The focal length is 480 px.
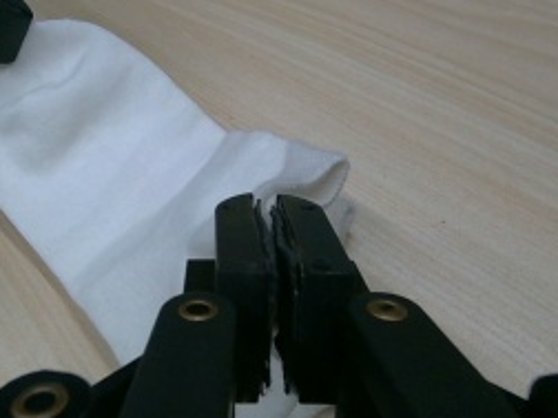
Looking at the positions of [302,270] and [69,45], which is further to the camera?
[69,45]

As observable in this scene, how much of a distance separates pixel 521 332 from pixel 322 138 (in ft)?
0.303

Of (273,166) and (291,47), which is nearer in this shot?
(273,166)

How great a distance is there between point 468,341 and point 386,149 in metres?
0.073

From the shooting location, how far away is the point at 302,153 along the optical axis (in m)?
0.136

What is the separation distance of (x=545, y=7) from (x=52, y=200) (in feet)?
0.719

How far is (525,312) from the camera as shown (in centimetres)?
15.0

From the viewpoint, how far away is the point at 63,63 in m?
0.182

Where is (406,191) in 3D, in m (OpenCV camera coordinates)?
(0.044, -0.006, 0.174)

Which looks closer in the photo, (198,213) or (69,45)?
(198,213)

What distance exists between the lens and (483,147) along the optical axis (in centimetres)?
18.2

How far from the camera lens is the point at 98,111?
0.182 metres

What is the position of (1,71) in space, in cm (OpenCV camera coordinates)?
(-11.1, -5.5, 17.9)

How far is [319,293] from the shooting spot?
7.7cm

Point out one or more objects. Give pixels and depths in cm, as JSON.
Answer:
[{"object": "sock", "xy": [120, 193], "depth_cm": 17.4}]

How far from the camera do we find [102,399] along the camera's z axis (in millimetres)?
59

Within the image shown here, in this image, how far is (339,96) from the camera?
199 mm

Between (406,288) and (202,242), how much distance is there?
65 mm
